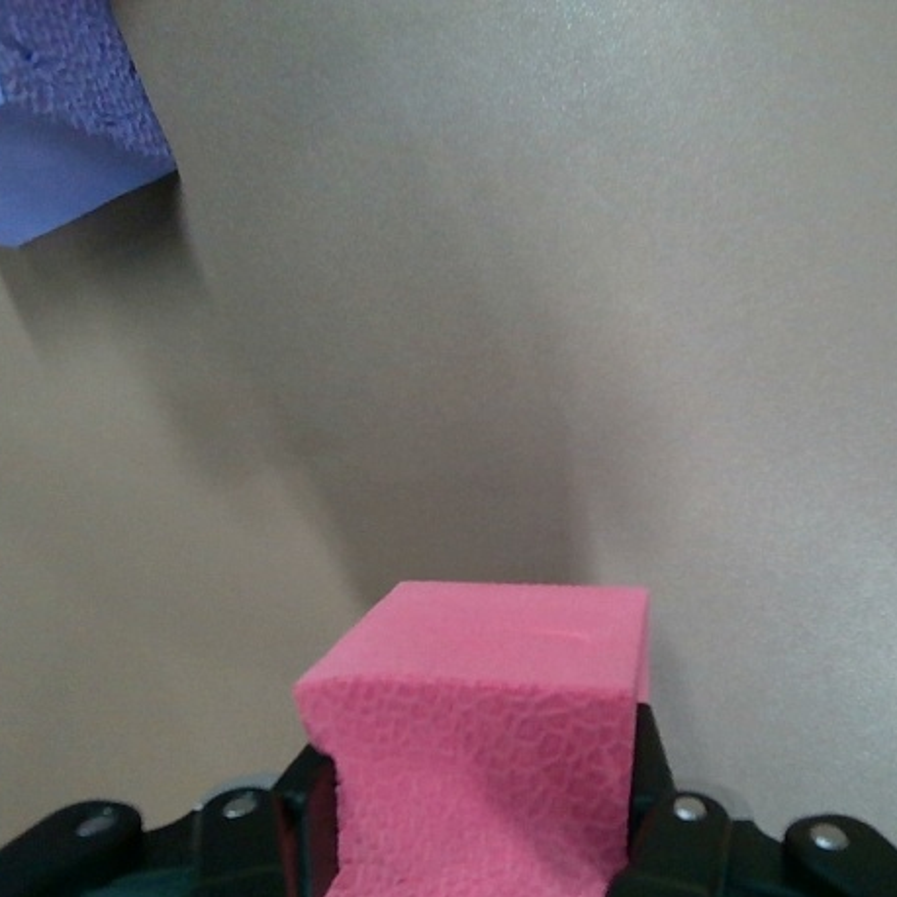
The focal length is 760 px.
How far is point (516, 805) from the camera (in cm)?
12.5
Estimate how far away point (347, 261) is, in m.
0.22
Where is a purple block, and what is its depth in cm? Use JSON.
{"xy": [32, 122], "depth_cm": 17.7}
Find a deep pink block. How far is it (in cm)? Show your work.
Position in the image: (471, 709)
Endpoints: (336, 759), (630, 766)
Apparent size = sqrt((630 - 336)**2 + (766 - 759)**2) = 294 px
Actual size ~ 5.0 cm
Distance from the camera = focal length * actual size / apparent size = 760 * 5.0 / 294 = 12.9 cm
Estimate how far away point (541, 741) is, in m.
0.12
